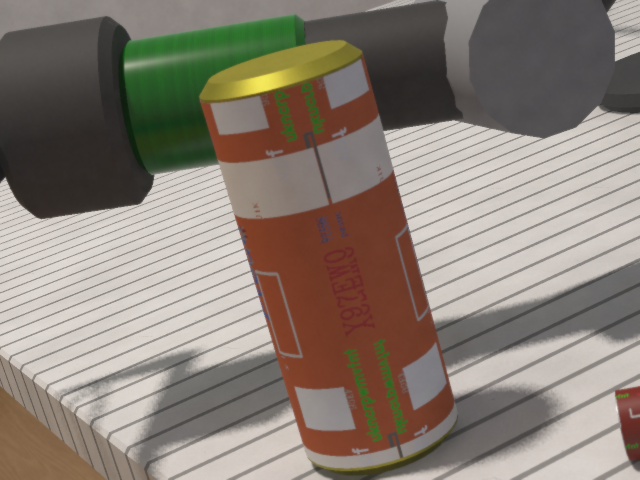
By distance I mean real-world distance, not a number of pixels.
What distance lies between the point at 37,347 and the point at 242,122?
30.6cm

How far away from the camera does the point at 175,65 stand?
0.488 metres

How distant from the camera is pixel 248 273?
2.311ft

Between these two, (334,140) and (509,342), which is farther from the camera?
(509,342)

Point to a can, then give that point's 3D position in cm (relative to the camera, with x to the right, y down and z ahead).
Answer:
(331, 256), at (0.4, 0.5, 41.9)

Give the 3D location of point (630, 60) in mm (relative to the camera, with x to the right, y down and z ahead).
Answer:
(195, -113, 862)

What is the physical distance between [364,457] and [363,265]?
0.209ft

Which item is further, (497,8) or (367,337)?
(497,8)

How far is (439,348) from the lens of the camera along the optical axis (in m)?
0.451

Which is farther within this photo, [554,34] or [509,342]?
[509,342]

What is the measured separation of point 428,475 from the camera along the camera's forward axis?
0.433m

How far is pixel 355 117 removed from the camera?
0.416 meters

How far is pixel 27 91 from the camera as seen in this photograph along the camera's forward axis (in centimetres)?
48.1

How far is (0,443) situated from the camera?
271.6cm

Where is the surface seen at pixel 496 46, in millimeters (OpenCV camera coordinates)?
(60, -66, 467)

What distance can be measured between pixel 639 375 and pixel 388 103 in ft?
0.421

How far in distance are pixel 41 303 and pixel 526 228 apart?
277 millimetres

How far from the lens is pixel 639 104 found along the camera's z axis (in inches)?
31.32
